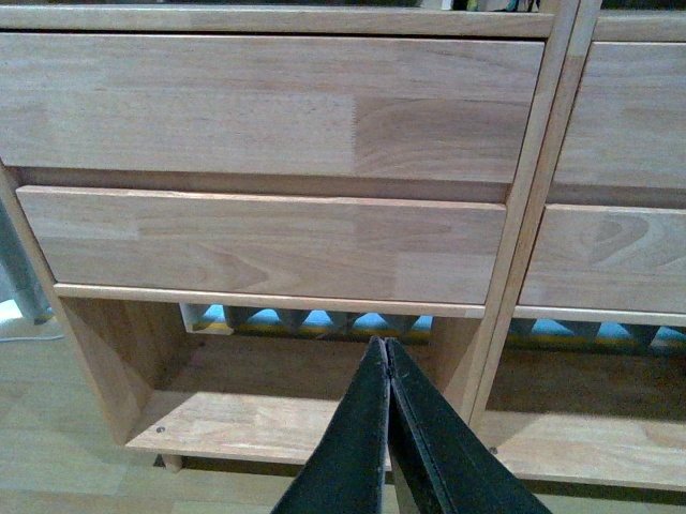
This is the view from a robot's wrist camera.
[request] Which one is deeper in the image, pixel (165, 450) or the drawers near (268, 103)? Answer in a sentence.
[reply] When the drawers near (268, 103) and pixel (165, 450) are compared by camera distance, the farther is pixel (165, 450).
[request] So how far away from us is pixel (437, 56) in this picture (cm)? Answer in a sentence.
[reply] Seen from the camera, pixel (437, 56) lies at a depth of 36.2 cm.
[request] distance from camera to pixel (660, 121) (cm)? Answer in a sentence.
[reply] The range from the camera to pixel (660, 121) is 38.0 cm.
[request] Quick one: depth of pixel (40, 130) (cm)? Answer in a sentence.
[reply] The z-distance from the camera to pixel (40, 130) is 42.5 cm.
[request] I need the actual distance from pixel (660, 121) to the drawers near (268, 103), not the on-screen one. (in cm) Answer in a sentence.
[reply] Between pixel (660, 121) and the drawers near (268, 103), the distance is 35.4 cm.
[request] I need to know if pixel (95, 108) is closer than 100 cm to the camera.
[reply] yes
